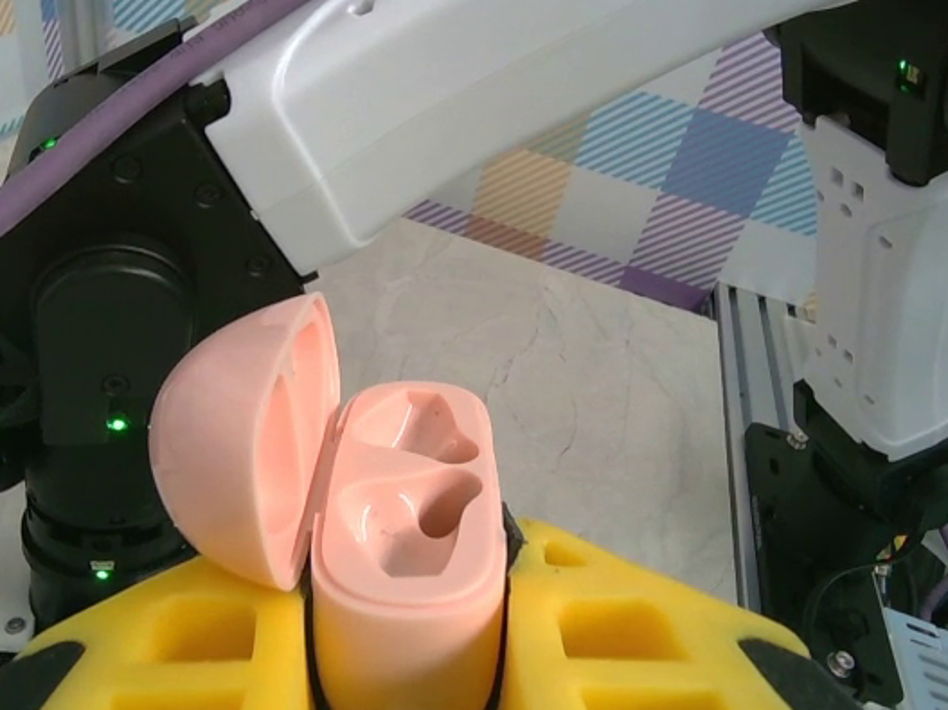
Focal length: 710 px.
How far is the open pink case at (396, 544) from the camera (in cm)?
7.3
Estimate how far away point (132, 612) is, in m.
0.068
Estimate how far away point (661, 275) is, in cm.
74.1
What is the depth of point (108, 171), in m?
0.146
